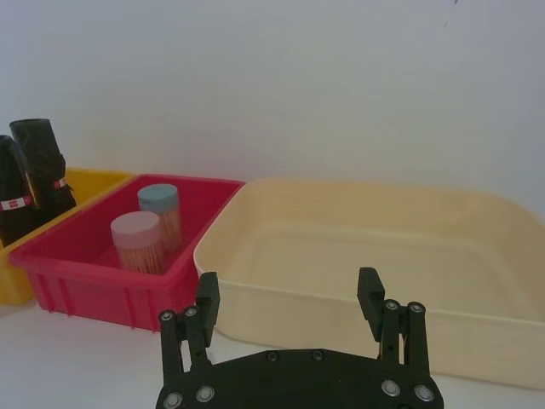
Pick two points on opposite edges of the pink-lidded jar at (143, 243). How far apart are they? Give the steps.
Actual size ≈ 4.6 cm
Opposite edges: (116, 247), (161, 241)
Apparent size = √((161 - 116)² + (247 - 241)²) = 45 px
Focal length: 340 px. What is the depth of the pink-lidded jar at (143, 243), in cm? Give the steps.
Distance = focal length × actual size / apparent size = 340 × 4.6 / 45 = 34.8 cm
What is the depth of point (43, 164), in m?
0.447
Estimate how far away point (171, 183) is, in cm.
51.6
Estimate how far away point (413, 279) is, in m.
0.404
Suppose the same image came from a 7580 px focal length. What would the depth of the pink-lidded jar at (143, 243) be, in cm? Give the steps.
Distance = focal length × actual size / apparent size = 7580 × 4.6 / 45 = 774.8 cm
